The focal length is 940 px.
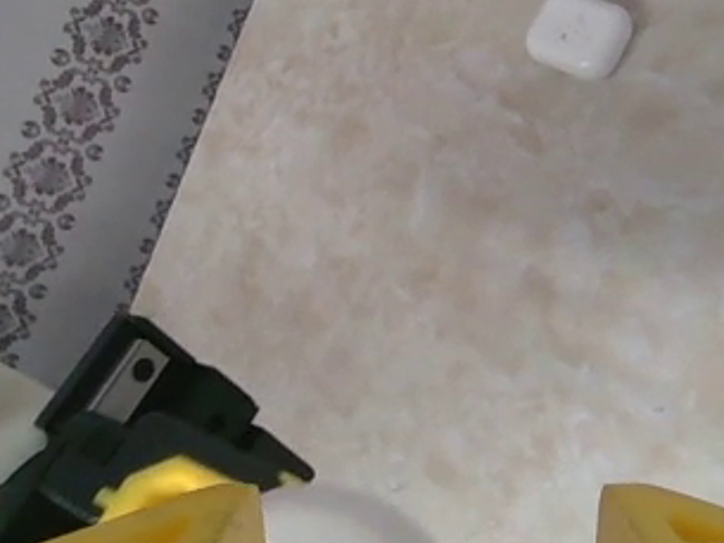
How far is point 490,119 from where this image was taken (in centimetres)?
54.8

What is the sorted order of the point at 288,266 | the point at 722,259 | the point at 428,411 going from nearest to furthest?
the point at 722,259
the point at 428,411
the point at 288,266

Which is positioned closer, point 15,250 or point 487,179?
point 487,179

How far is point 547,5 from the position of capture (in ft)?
1.681

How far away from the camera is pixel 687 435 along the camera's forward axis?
1.408 feet

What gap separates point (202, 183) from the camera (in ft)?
2.392

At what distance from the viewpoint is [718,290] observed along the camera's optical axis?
43.2 cm

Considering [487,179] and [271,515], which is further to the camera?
[487,179]

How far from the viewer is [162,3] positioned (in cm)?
76.5

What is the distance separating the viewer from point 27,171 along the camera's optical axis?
2.410 ft

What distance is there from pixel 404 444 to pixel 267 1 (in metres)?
0.377

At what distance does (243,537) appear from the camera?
0.088 m

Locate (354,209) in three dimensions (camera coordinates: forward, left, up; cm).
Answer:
(60.8, 0.4, 4.1)

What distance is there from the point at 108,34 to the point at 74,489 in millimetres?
604

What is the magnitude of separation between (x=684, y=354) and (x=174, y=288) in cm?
40.8

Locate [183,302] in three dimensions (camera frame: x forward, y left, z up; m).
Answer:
(0.708, 0.131, -0.021)

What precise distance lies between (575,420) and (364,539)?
1.116 feet

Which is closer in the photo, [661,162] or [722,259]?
[722,259]

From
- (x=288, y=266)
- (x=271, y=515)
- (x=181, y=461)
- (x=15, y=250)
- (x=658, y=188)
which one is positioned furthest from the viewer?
(x=15, y=250)

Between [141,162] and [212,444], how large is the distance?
24.77 inches

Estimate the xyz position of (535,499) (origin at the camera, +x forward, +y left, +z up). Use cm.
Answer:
(47.5, -8.7, -11.3)

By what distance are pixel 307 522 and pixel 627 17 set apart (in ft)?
1.327

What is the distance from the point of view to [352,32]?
650mm
